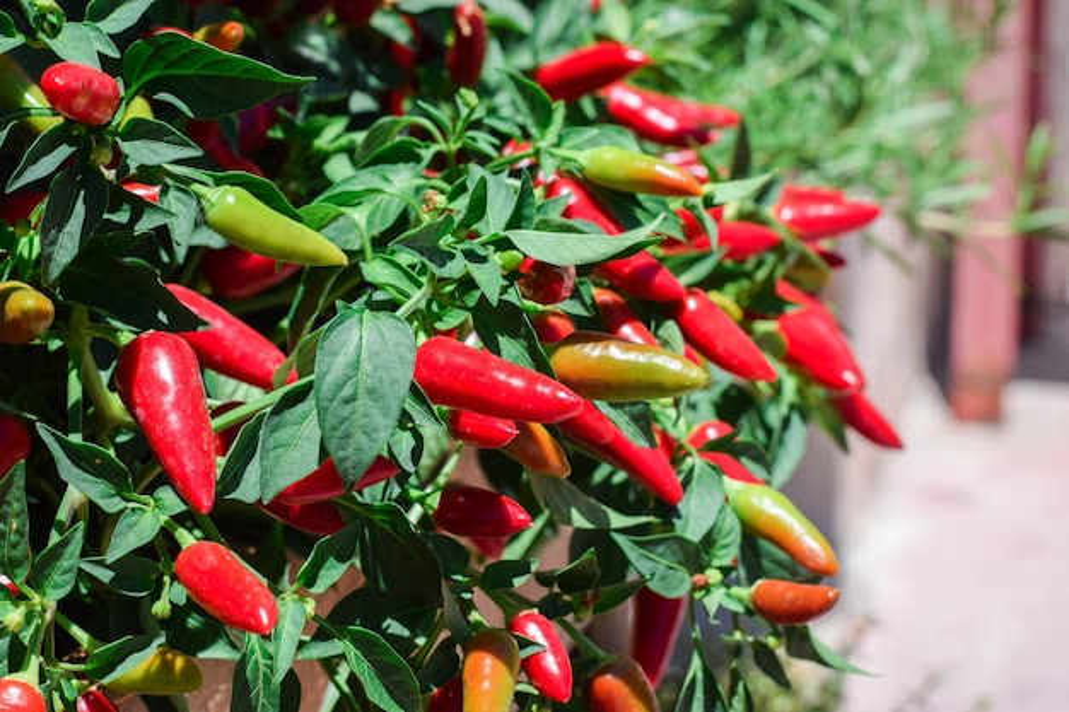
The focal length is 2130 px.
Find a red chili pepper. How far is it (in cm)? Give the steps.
Location: (171, 412)
Edges: (144, 333), (207, 511)
Apparent span = √((207 - 144)² + (511 - 333)²) = 189 px
True span ≈ 4.2 cm
Distance = focal length × true span / apparent span = 2130 × 4.2 / 189 = 47.3 cm
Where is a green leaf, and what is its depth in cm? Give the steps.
Location: (361, 385)
Edges: (347, 482), (373, 311)
Apparent span = √((373 - 347)² + (482 - 311)²) = 173 px
True span ≈ 3.6 cm
Distance = focal length × true span / apparent span = 2130 × 3.6 / 173 = 44.3 cm
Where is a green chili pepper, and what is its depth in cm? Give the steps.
Location: (265, 229)
Edges: (195, 190), (344, 265)
Apparent span = √((344 - 195)² + (265 - 190)²) = 167 px
True span ≈ 3.7 cm
Distance = focal length × true span / apparent span = 2130 × 3.7 / 167 = 47.2 cm
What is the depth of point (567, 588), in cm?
52.6
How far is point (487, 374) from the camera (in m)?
0.471
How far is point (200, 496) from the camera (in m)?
0.459
